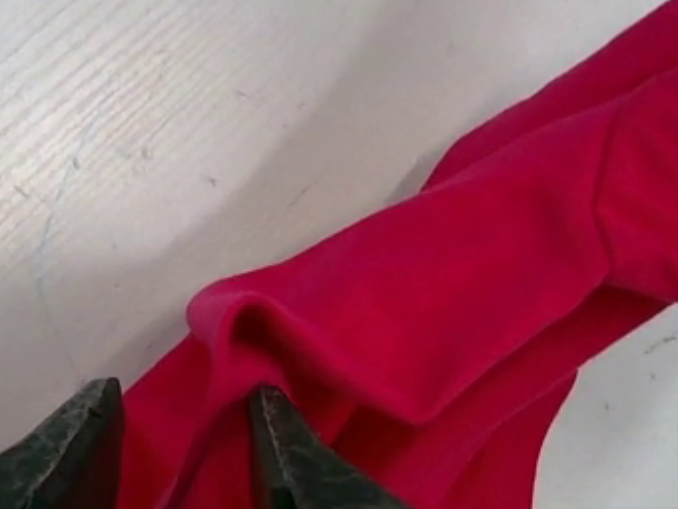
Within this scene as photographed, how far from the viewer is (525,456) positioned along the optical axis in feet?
0.952

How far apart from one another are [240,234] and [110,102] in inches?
2.31

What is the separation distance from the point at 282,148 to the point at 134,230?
0.187 ft

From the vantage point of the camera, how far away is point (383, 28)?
28.2 cm

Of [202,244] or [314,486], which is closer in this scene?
[314,486]

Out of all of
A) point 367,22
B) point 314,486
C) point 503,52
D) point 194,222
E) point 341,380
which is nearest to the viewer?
point 314,486

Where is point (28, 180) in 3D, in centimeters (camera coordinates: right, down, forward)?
(-9.4, -2.3, 23.0)

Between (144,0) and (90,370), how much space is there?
0.118 metres

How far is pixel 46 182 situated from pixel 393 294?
0.392 feet

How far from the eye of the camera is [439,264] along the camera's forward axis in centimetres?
18.1

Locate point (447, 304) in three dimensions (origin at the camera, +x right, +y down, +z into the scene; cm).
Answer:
(2.3, 1.1, 17.7)

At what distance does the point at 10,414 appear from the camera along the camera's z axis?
22.5 cm

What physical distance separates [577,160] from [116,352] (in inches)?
5.62

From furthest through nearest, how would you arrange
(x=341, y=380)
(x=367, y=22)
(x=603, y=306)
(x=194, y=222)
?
(x=367, y=22)
(x=194, y=222)
(x=603, y=306)
(x=341, y=380)

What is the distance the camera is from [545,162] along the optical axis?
0.606 ft

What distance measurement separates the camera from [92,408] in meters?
0.121

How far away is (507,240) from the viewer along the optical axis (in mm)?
183

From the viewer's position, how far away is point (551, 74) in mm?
310

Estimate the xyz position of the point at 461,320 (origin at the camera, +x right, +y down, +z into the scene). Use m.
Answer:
(0.026, 0.015, 0.177)

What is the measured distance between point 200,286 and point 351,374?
10.0 centimetres

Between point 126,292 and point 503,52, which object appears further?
point 503,52

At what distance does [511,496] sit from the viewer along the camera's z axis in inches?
11.27

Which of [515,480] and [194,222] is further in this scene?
[515,480]
